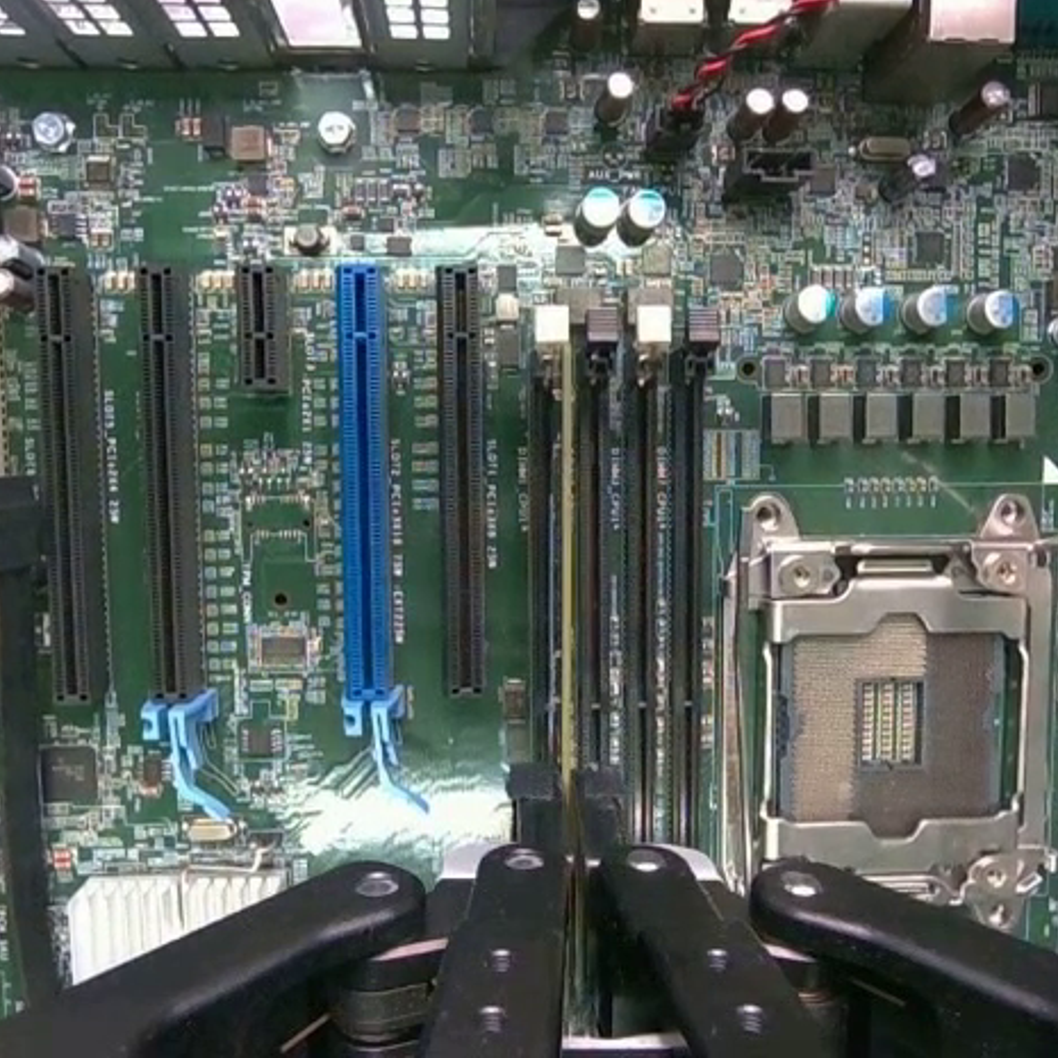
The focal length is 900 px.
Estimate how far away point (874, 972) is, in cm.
9.5
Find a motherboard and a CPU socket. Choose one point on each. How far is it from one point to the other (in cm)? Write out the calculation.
Motherboard: pixel (472, 426), depth ≈ 19.2 cm
CPU socket: pixel (906, 647), depth ≈ 20.0 cm
Difference in the image plane ≈ 10.8 cm
Depth difference = 20.0 - 19.2 = 0.8 cm
Distance = sqrt(difference in the image plane^2 + depth difference^2) = sqrt(10.8^2 + 0.8^2) = 10.8 cm
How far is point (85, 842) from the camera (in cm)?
19.7
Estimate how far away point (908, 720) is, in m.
0.20
